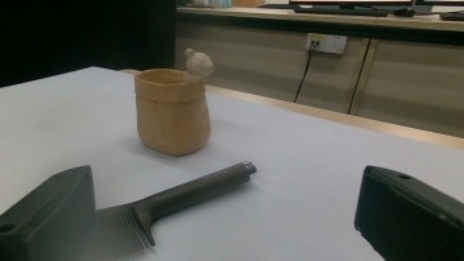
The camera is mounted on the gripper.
Which direction, left or right, would the handle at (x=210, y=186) need to go to end up on the other side of the comb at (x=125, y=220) as seen by the camera?
left

Slicing the image top to bottom at a point between the comb and the handle, would the comb be in the right or left half?
left

